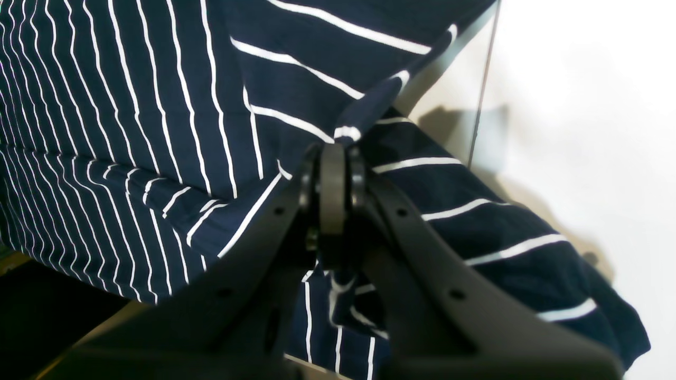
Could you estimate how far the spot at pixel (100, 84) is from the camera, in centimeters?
25.7 centimeters
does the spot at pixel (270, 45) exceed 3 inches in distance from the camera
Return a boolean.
True
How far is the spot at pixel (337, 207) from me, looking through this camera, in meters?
0.089 meters
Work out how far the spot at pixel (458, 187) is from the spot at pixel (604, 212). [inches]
3.1 inches
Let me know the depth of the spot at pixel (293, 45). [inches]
5.8 inches
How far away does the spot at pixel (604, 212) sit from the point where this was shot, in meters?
0.138 meters
